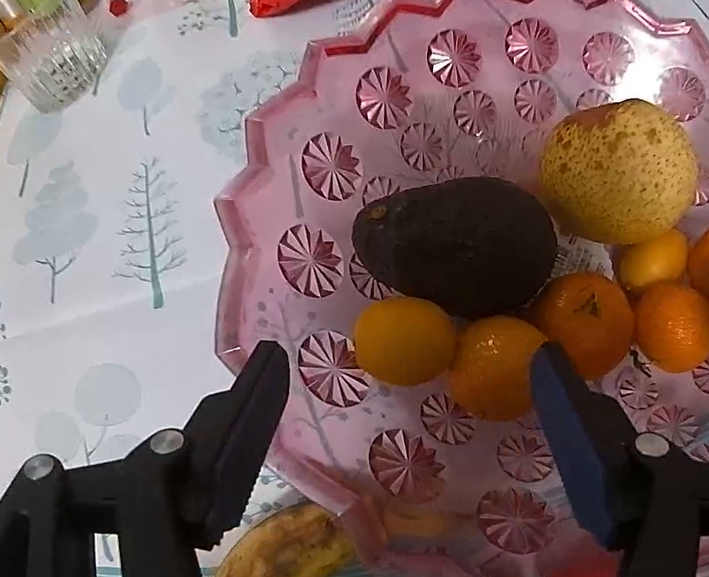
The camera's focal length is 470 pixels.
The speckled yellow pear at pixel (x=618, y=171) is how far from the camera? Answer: 15.1 cm
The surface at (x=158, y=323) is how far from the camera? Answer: 22.6 cm
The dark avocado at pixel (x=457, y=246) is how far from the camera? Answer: 15.7 cm
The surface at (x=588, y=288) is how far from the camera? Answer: 16.4 cm
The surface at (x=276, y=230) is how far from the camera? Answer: 17.1 cm
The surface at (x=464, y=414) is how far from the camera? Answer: 17.4 cm
